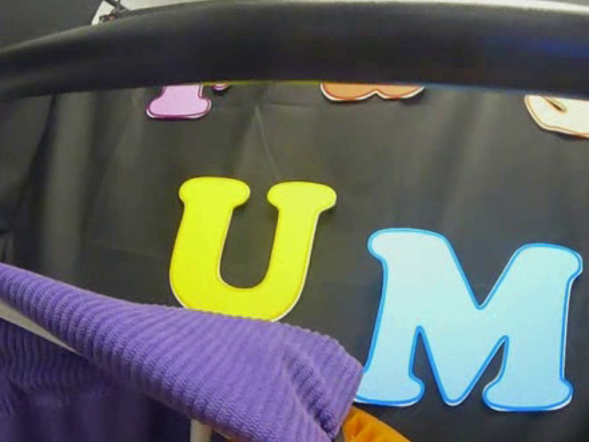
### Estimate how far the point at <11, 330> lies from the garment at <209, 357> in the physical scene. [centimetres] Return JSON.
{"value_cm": 9.3}

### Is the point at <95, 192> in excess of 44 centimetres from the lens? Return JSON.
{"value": true}

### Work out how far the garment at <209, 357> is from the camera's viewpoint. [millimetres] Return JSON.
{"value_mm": 114}

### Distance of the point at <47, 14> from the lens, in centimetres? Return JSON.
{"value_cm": 120.8}

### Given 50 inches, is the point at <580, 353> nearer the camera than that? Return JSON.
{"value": true}

